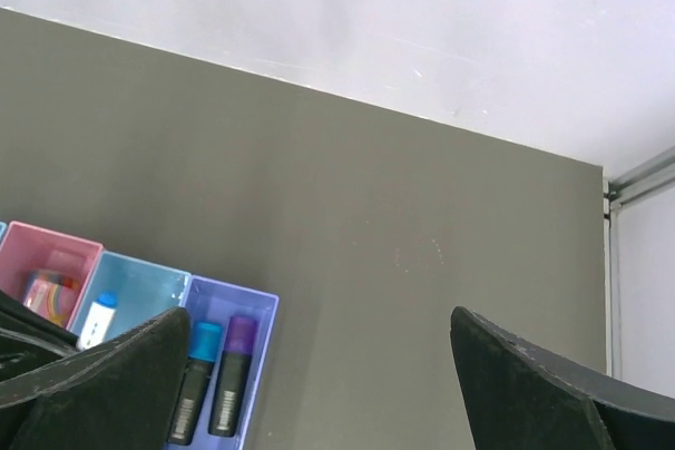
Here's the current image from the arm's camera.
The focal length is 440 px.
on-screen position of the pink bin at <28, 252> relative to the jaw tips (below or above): above
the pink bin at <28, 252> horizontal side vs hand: left
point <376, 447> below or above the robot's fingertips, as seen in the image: below
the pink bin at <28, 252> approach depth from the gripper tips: 16.1 centimetres
